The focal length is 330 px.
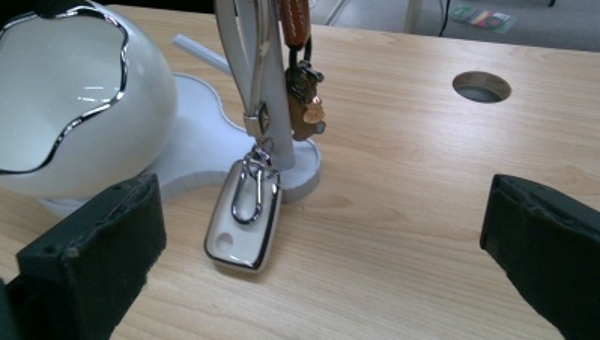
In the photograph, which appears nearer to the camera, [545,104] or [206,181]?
[206,181]

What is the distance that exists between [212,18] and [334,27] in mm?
168

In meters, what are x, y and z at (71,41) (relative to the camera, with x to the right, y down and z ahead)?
(-0.165, -0.093, 0.230)

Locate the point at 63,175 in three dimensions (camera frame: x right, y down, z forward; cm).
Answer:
(-13.1, 0.3, 17.8)

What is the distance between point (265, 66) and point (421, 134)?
5.99 inches

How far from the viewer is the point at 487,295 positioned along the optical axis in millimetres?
181

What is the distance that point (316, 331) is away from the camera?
176mm

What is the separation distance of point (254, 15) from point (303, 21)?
0.97 inches

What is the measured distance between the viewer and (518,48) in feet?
1.099

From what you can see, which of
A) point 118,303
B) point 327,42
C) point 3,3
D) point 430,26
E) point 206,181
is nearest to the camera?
point 118,303

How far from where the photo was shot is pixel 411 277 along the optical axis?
0.626 ft

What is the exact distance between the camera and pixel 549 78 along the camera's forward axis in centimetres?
30.0

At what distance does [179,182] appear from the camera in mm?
239

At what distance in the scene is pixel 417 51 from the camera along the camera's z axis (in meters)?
0.346

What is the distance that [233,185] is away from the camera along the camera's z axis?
0.693 ft

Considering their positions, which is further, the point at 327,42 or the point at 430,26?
the point at 430,26

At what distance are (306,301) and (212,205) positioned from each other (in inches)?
3.78

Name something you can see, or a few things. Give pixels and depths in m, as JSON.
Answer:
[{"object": "stand", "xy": [203, 148], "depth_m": 0.256}, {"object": "key fob", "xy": [244, 227], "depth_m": 0.198}, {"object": "bowl", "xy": [60, 115], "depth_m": 0.254}, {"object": "strap", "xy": [293, 12], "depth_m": 0.155}]
